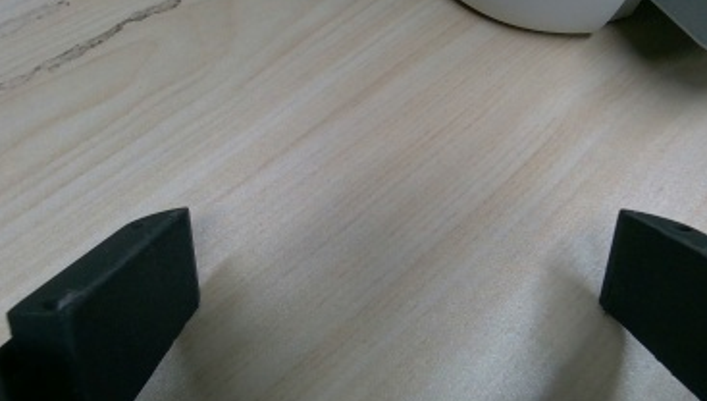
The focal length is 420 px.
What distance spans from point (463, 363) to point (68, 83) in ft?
0.441

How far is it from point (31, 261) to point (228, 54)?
0.077 m

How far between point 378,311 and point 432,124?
0.180ft

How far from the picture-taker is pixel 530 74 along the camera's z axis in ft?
0.416

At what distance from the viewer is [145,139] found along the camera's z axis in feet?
0.381

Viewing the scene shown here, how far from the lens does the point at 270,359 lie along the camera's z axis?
0.301ft

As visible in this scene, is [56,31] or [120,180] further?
[56,31]

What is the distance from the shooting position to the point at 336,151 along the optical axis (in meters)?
0.115

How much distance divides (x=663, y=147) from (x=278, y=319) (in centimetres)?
11.4

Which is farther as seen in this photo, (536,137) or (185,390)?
(536,137)

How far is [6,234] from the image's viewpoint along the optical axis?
104 mm

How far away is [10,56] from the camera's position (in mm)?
129

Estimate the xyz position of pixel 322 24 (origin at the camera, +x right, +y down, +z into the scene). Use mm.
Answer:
(-10, -58, 136)

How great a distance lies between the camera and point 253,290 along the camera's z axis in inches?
3.87

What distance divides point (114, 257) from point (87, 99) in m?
0.082

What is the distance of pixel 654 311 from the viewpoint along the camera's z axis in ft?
0.242

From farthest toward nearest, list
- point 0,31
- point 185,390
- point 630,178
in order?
point 0,31 → point 630,178 → point 185,390

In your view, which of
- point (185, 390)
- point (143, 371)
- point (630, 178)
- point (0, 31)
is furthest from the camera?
point (0, 31)

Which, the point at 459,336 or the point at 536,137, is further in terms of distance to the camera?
the point at 536,137

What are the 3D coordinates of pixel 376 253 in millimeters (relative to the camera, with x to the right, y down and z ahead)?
(6, 13, 102)

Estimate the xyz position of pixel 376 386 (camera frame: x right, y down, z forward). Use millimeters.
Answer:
(5, 40, 89)

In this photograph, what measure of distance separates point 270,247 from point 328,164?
0.027 metres

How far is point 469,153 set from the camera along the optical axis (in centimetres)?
11.4
